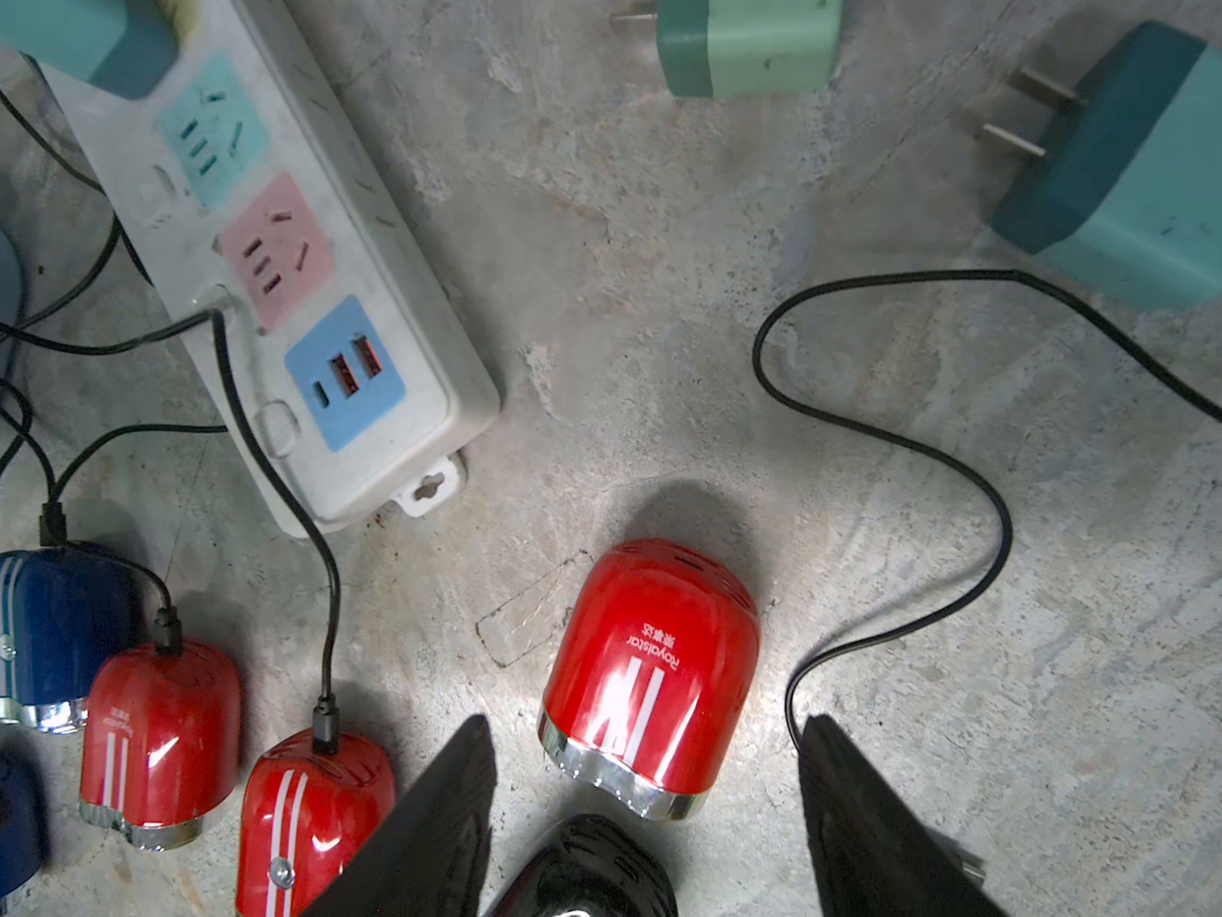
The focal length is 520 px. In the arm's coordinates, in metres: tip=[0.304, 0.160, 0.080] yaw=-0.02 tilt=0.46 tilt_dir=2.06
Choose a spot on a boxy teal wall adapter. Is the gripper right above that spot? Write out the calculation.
Boxy teal wall adapter: pixel (1163, 166)
Where the gripper would land: (682, 642)
Gap right in the image ~ 0.103 m
Gap up in the image ~ 0.109 m
Image right, in the arm's axes = (cos(yaw), sin(yaw)) = (cos(-0.02), sin(-0.02)) = (1.000, -0.020)
Image up, in the arm's axes = (-sin(yaw), cos(yaw)) = (0.020, 1.000)
Move = gap right * image right + gap up * image up = 0.103 * (1.000, -0.020) + 0.109 * (0.020, 1.000) = (0.105, 0.107) m
Goal = tip + move = (0.304, 0.160) + (0.105, 0.107) = (0.409, 0.267) m
Length of the move = sqrt(0.105**2 + 0.107**2) = 0.150 m
Lined up (within 0.02 m)? 0.150 >= 0.02, so no
